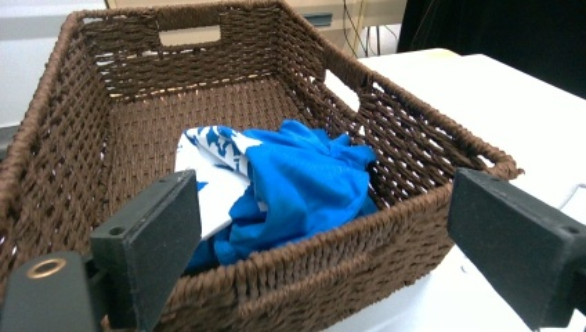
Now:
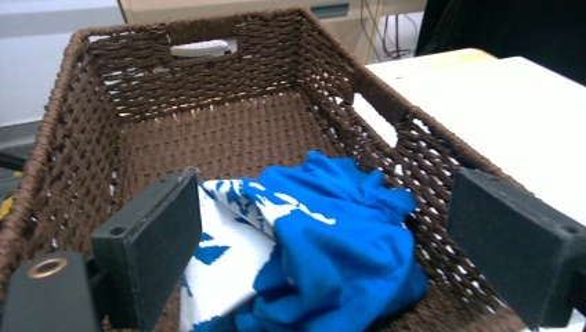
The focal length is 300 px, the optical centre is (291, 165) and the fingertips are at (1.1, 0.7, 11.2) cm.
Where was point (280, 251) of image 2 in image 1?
[253, 187]
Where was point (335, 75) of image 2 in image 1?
[308, 57]
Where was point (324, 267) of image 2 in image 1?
[290, 193]
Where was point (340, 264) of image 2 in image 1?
[305, 194]
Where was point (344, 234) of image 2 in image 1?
[308, 167]
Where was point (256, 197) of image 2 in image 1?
[232, 133]
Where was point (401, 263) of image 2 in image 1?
[358, 195]
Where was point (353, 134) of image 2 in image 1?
[324, 107]
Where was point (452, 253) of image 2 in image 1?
[406, 195]
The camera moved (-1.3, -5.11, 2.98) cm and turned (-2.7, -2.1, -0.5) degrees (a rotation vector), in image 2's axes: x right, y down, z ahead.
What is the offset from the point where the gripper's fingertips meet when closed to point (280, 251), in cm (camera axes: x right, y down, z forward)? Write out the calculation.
In image 1: (253, 187)
Lens distortion: small
Without the rotation = (253, 187) rotated by (2.7, 2.1, 0.5) degrees = (264, 172)
Shift in y = 172 − 251 = -79 px
Pixels from centre = 172 − 165 = 7 px
Depth = (focal length × move down − pixels from centre × move ahead) ÷ shift = (300 × (-5.11) − 7 × 2.98) ÷ (-79) = (-1533 − 20.86) ÷ (-79) = -1553.86 ÷ (-79) = 19.7 cm
Right of the camera = (x − centre x) × depth ÷ focal length = (280 − 291) × 19.7 ÷ 300 = -0.7 cm
Down from the camera = (y − centre y) × depth ÷ focal length = (251 − 165) × 19.7 ÷ 300 = 5.6 cm
Offset = (right, down, depth) − fingertips = (-0.7, 5.6, 19.7) − (1.1, 0.7, 11.2) = (-1.8, 4.9, 8.5) cm
Between the fingers? no
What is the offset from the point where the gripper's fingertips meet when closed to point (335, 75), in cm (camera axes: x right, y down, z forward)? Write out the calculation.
In image 1: (308, 57)
Lens distortion: small
Without the rotation = (308, 57) rotated by (2.7, 2.1, 0.5) degrees = (321, 41)
Shift in y = 41 − 75 = -34 px
Pixels from centre = 41 − 165 = -124 px
Depth = (focal length × move down − pixels from centre × move ahead) ÷ shift = (300 × (-5.11) − (-124) × 2.98) ÷ (-34) = (-1533 − (-369.52)) ÷ (-34) = -1163.48 ÷ (-34) = 34.2 cm
Right of the camera = (x − centre x) × depth ÷ focal length = (335 − 291) × 34.2 ÷ 300 = 5.0 cm
Down from the camera = (y − centre y) × depth ÷ focal length = (75 − 165) × 34.2 ÷ 300 = -10.3 cm
Offset = (right, down, depth) − fingertips = (5.0, -10.3, 34.2) − (1.1, 0.7, 11.2) = (3.9, -11.0, 23.0) cm
Between the fingers? no
